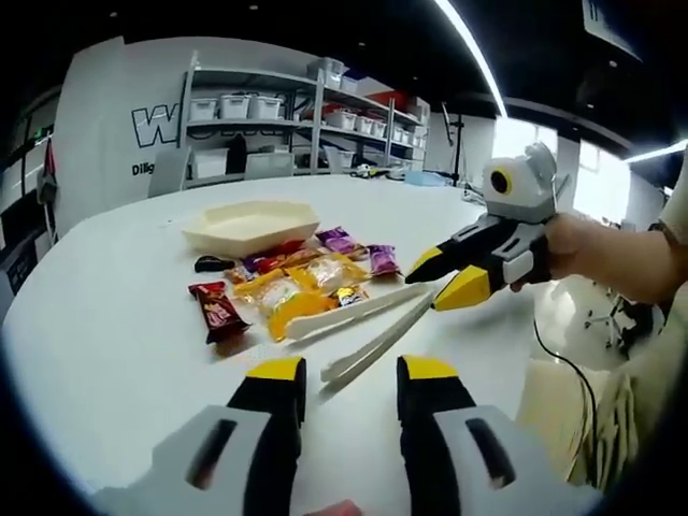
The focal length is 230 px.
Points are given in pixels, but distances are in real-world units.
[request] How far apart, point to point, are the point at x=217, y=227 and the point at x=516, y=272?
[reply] roughly 42.3 cm
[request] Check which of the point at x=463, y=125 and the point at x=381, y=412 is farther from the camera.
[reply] the point at x=463, y=125
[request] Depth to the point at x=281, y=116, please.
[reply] roughly 248.7 cm
